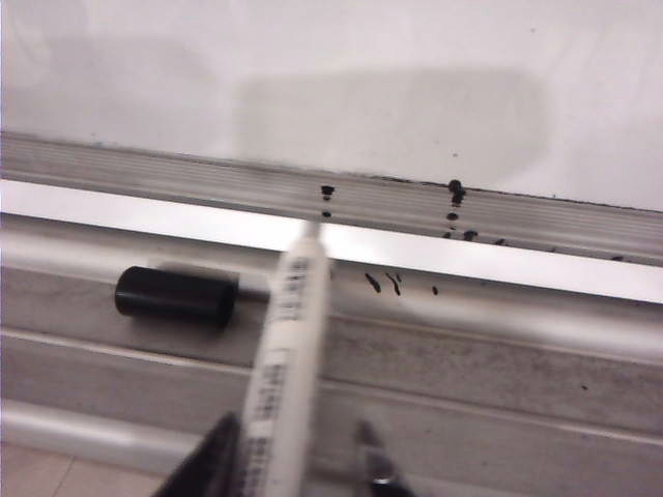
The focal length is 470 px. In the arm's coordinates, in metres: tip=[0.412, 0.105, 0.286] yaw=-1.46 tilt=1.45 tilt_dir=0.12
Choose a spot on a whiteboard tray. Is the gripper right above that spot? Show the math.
Whiteboard tray: at (497, 342)
Going straight down, the gripper lands at: (303, 476)
Gap right in the image: about 0.055 m
Gap up in the image: about 0.044 m
Image right, in the arm's axes = (cos(yaw), sin(yaw)) = (cos(-1.46), sin(-1.46)) = (0.111, -0.994)
Image up, in the arm's axes = (-sin(yaw), cos(yaw)) = (0.994, 0.111)
Move = gap right * image right + gap up * image up = 0.055 * (0.111, -0.994) + 0.044 * (0.994, 0.111) = (0.050, -0.050) m
New position = tip + move = (0.412, 0.105) + (0.050, -0.050) = (0.462, 0.055) m
Length of the move = sqrt(0.050^2 + (-0.050)^2) = 0.071 m
Lined up (within 0.02 m)? 0.071 >= 0.02, so no
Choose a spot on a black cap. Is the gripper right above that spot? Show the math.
Black cap: at (174, 297)
Going straight down, the gripper lands at: (303, 476)
Gap right in the image: about -0.044 m
Gap up in the image: about 0.051 m
Image right, in the arm's axes = (cos(yaw), sin(yaw)) = (cos(-1.46), sin(-1.46)) = (0.111, -0.994)
Image up, in the arm's axes = (-sin(yaw), cos(yaw)) = (0.994, 0.111)
Move = gap right * image right + gap up * image up = -0.044 * (0.111, -0.994) + 0.051 * (0.994, 0.111) = (0.046, 0.049) m
New position = tip + move = (0.412, 0.105) + (0.046, 0.049) = (0.458, 0.154) m
Length of the move = sqrt(0.046^2 + 0.049^2) = 0.067 m
Lined up (within 0.02 m)? 0.067 >= 0.02, so no
